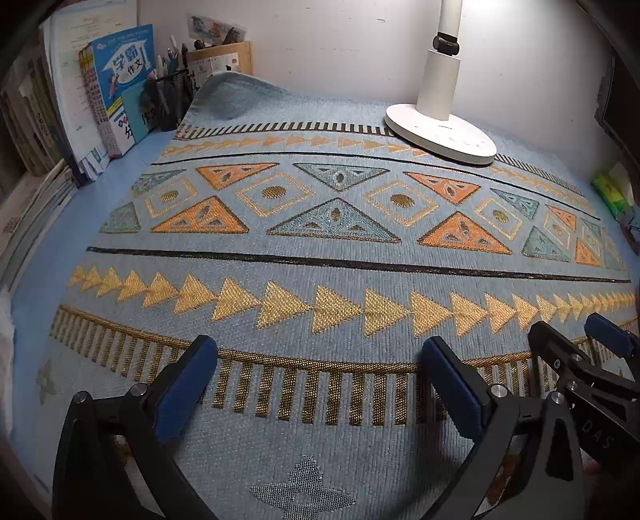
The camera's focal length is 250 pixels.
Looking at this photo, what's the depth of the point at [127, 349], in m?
around 0.106 metres
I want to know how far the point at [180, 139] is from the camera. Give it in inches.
around 10.1 inches
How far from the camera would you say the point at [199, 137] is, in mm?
around 257 millimetres
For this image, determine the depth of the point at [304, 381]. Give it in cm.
around 10.4 centimetres
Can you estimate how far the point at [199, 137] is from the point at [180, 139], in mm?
around 31 millimetres
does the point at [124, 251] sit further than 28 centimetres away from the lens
no
